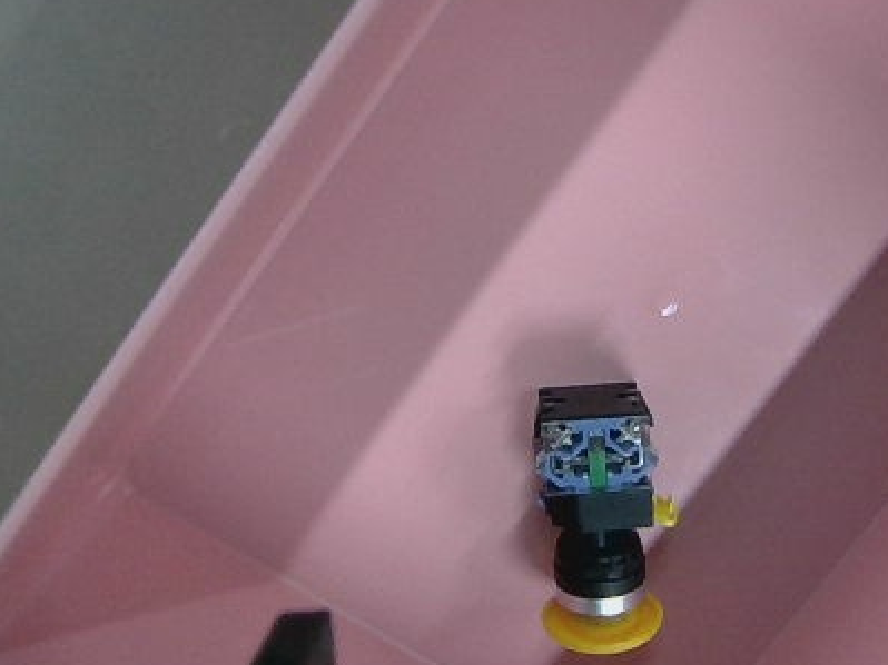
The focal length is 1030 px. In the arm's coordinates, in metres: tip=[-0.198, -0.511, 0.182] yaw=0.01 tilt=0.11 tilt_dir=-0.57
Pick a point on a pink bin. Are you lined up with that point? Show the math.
Pink bin: pixel (800, 81)
Spot straight below the gripper: (554, 348)
Error right in the picture: about 0.078 m
Error up in the picture: about 0.083 m
Picture right, in the arm's axes = (cos(yaw), sin(yaw)) = (cos(0.01), sin(0.01)) = (1.000, 0.010)
Picture up, in the arm's axes = (-sin(yaw), cos(yaw)) = (-0.010, 1.000)
Move = error right * picture right + error up * picture up = 0.078 * (1.000, 0.010) + 0.083 * (-0.010, 1.000) = (0.077, 0.084) m
New position = tip + move = (-0.198, -0.511) + (0.077, 0.084) = (-0.121, -0.427) m
Distance to move = sqrt(0.077^2 + 0.084^2) = 0.114 m
Lined up (within 0.02 m)? 0.114 >= 0.02, so no
